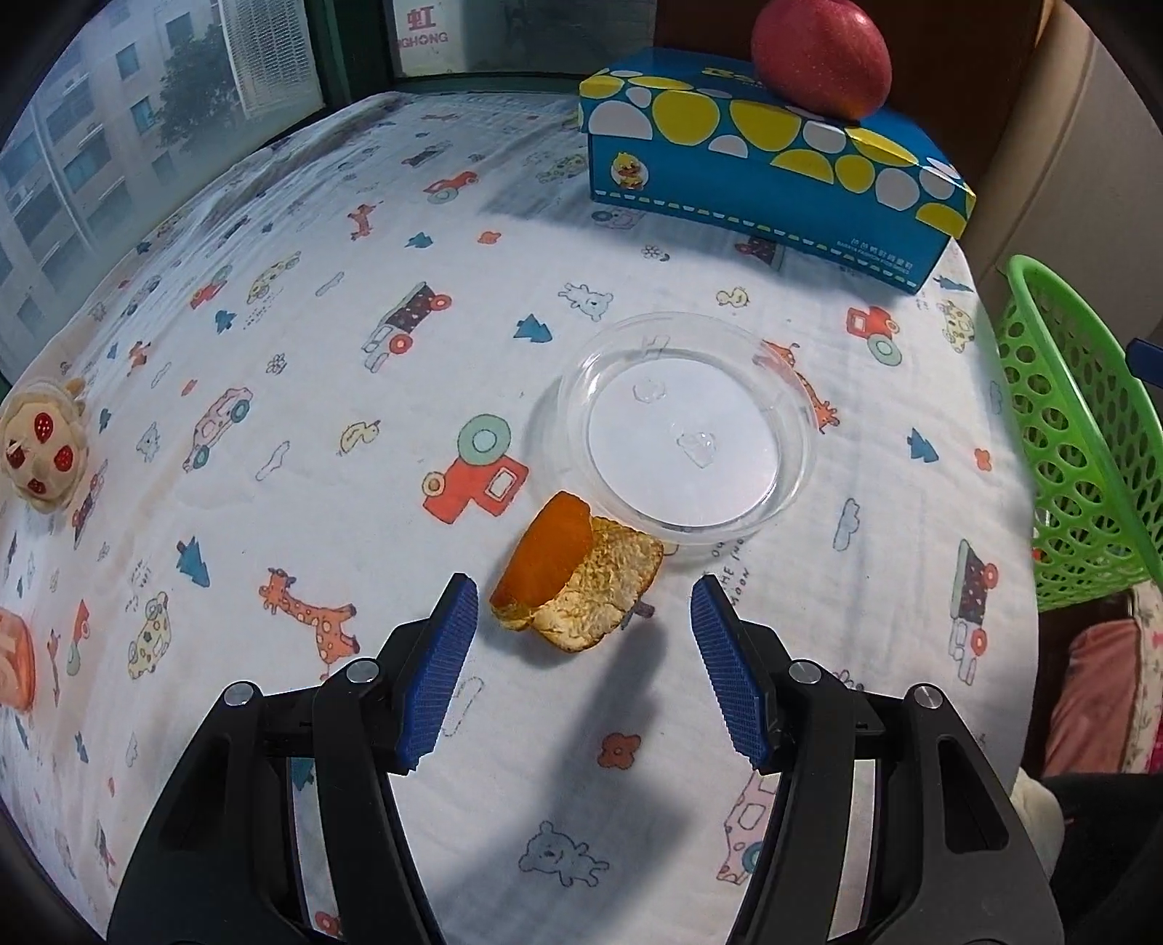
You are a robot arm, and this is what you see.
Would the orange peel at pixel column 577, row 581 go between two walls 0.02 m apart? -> No.
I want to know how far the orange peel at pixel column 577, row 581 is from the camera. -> 0.125 m.
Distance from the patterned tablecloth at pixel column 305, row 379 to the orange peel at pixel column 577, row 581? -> 0.161 m.
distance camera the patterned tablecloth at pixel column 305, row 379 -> 0.181 m.
